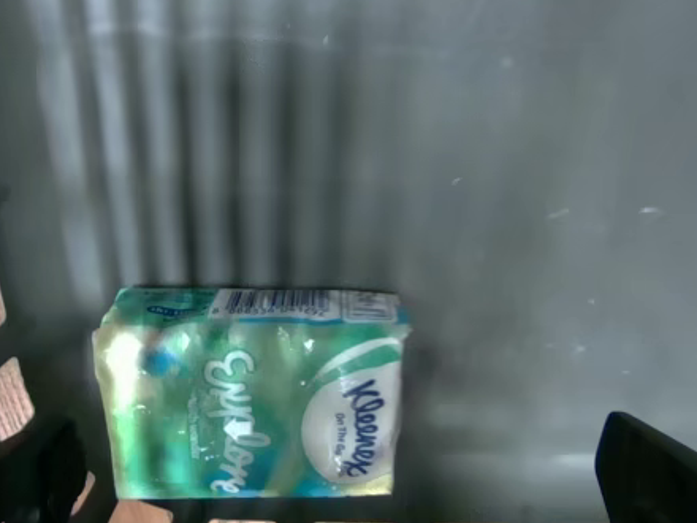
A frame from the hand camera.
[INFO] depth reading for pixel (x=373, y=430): 13 centimetres
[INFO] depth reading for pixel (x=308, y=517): 15 centimetres
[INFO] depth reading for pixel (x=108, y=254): 13 centimetres
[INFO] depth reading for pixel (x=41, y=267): 13 centimetres
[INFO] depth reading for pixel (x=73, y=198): 13 centimetres
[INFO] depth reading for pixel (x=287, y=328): 12 centimetres
